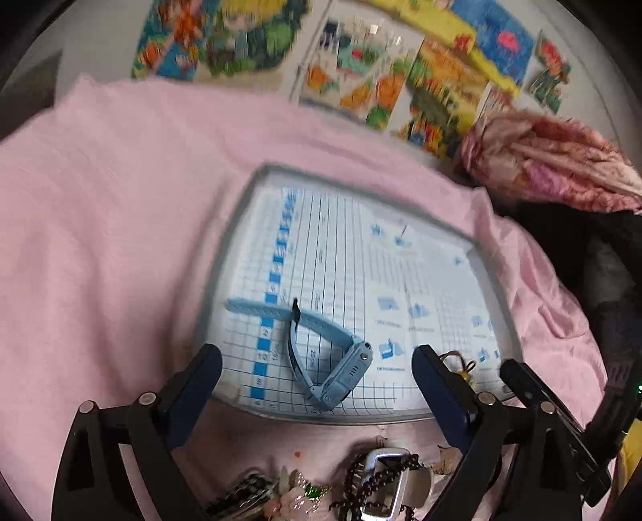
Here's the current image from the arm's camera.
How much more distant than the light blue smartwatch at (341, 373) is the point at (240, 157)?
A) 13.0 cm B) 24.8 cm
A) 13.0 cm
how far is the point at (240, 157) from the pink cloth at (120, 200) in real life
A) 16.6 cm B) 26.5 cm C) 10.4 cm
A) 16.6 cm
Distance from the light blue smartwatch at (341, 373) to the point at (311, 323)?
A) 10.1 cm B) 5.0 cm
B) 5.0 cm
